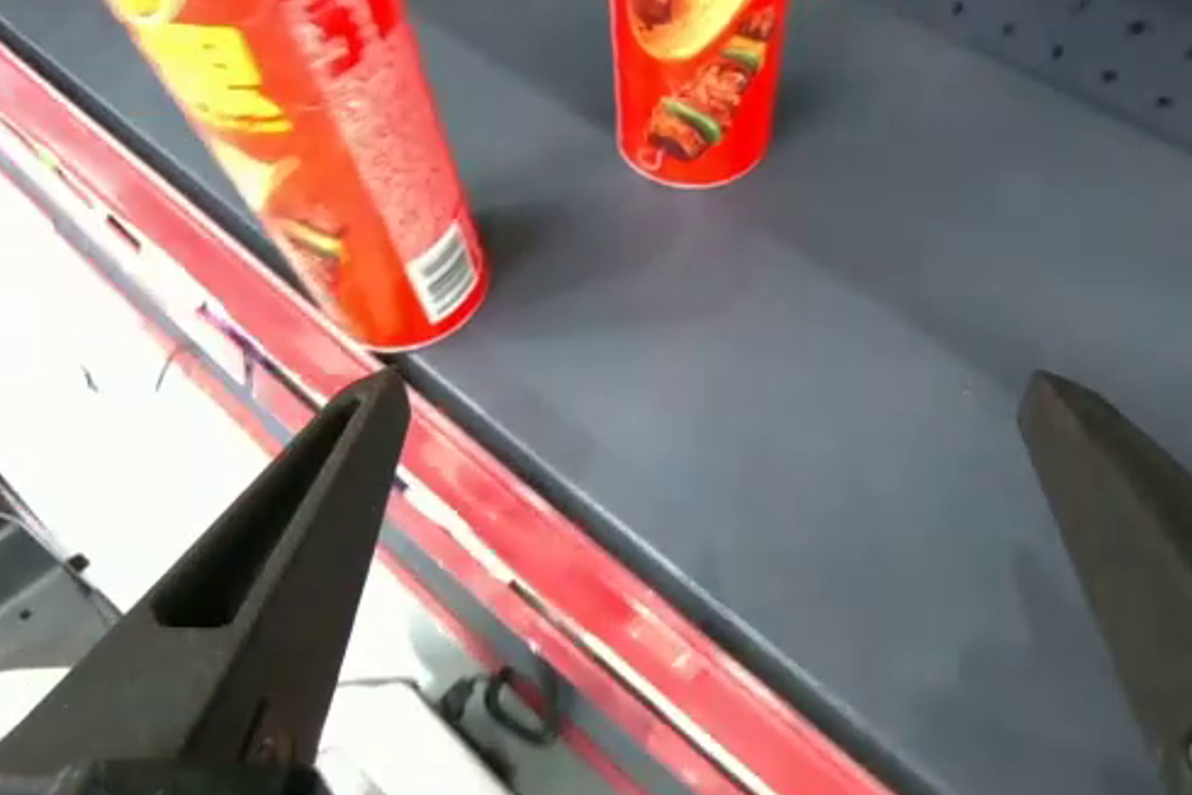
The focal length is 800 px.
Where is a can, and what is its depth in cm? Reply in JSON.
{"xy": [288, 59], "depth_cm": 18.3}
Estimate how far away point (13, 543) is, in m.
0.38
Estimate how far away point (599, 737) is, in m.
1.04
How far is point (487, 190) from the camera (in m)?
0.33
